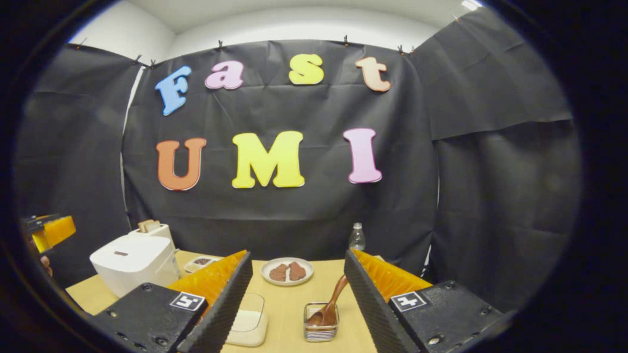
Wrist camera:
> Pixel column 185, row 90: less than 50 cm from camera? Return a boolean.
false
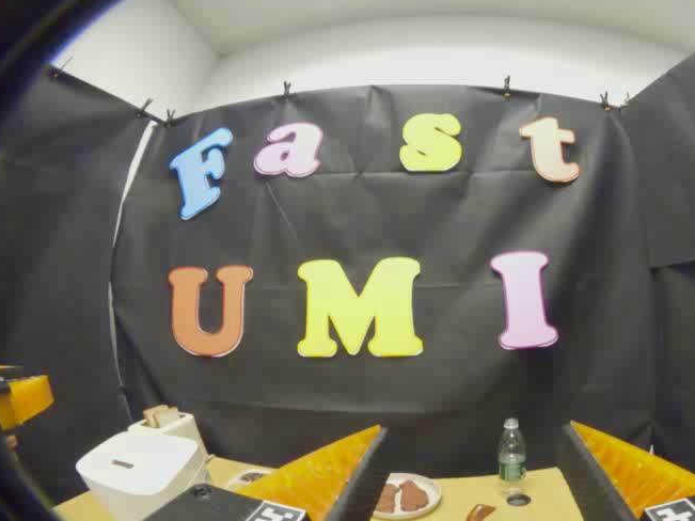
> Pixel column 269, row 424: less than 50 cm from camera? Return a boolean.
false
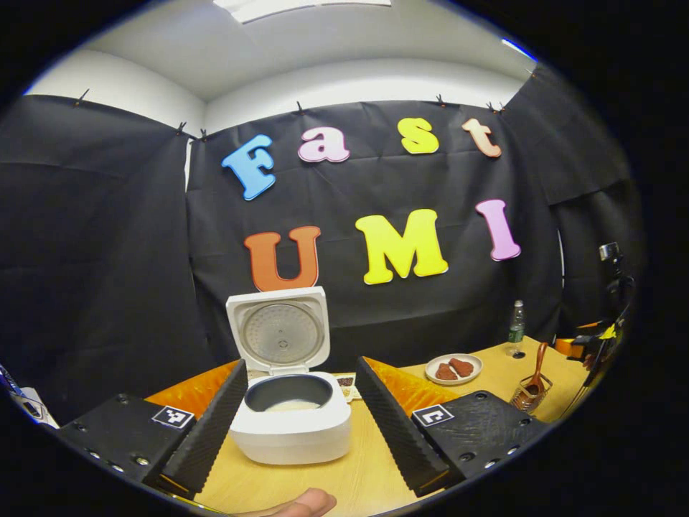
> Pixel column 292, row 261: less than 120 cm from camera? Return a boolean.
true
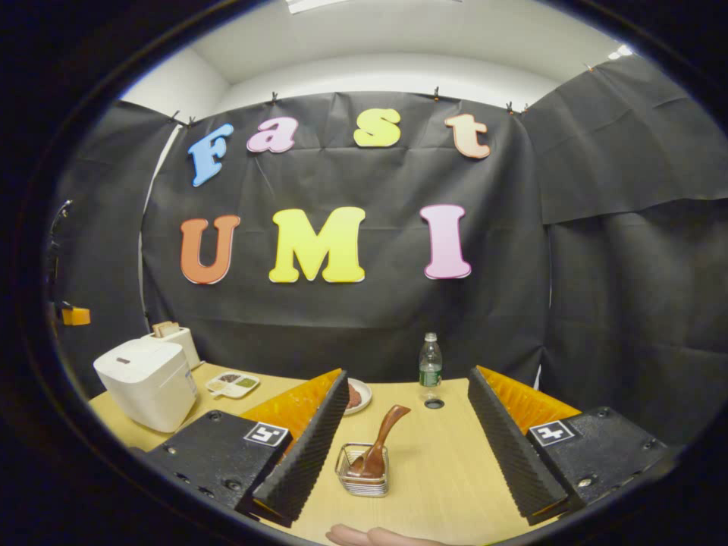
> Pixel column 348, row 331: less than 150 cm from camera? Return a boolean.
true
